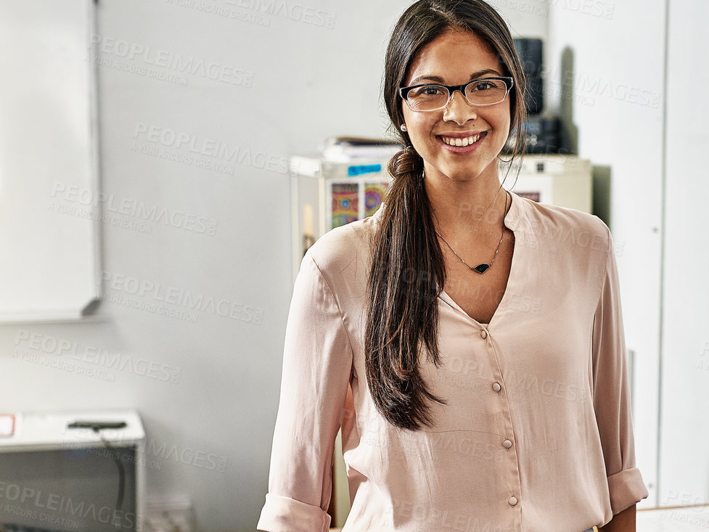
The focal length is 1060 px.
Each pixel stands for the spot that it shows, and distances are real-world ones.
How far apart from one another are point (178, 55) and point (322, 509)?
2.31m

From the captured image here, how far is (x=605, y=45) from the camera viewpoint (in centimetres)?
307

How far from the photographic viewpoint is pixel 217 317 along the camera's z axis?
3.52 m

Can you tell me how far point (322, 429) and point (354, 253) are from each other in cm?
24

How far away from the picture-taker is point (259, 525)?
1.40 metres

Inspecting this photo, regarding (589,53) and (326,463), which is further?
(589,53)

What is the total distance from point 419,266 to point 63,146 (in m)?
2.26

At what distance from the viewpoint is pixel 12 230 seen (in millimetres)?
3392

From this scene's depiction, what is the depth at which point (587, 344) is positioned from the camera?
142 cm

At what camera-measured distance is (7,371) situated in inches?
134

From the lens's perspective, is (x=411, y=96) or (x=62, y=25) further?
(x=62, y=25)

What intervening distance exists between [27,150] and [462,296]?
7.58 ft

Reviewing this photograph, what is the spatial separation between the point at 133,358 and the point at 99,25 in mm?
1051

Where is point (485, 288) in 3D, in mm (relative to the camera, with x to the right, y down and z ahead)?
(178, 30, 1422)

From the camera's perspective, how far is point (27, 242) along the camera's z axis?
134 inches

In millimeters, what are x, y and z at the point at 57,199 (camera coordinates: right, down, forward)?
(-916, -206, 3406)

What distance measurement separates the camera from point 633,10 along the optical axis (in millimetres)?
2841

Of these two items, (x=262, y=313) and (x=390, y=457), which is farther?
(x=262, y=313)

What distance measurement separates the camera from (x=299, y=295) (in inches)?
55.5

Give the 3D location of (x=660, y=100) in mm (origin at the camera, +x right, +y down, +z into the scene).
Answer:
(783, -425, 2663)

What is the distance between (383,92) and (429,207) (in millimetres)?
166
